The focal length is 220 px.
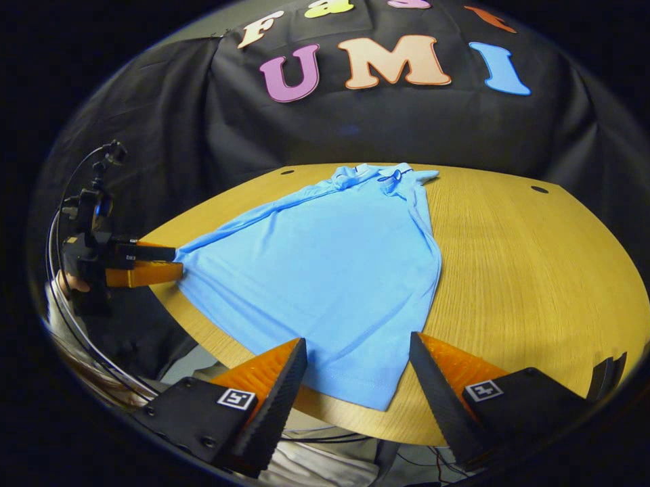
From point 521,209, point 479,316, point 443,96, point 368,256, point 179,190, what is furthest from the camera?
point 179,190

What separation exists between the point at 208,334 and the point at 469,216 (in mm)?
387

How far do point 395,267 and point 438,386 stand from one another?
15.6cm

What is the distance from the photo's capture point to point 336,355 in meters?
0.141

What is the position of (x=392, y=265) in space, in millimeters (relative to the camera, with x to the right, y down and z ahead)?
(71, 27, 222)

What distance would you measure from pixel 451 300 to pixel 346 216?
0.230m

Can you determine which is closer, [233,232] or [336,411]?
[336,411]

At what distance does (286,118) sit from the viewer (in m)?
0.744

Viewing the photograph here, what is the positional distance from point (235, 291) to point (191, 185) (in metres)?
0.948

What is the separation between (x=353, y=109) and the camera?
25.03 inches

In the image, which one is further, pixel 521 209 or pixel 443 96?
pixel 443 96

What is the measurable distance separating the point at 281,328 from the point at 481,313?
173 mm

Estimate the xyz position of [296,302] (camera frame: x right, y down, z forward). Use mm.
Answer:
(-28, 63, 199)

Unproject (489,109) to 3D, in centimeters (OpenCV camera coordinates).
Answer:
(51.0, -51.2, 41.2)

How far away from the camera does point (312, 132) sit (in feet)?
2.475

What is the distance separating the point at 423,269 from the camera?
20.4cm

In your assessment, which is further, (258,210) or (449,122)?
(449,122)

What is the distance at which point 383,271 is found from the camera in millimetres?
215

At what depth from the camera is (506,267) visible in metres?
0.173

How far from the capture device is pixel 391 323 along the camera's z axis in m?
0.157

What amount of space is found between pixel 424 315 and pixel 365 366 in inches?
2.65

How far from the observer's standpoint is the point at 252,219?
0.380m

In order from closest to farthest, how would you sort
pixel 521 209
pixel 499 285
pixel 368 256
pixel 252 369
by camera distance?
pixel 252 369 < pixel 499 285 < pixel 368 256 < pixel 521 209
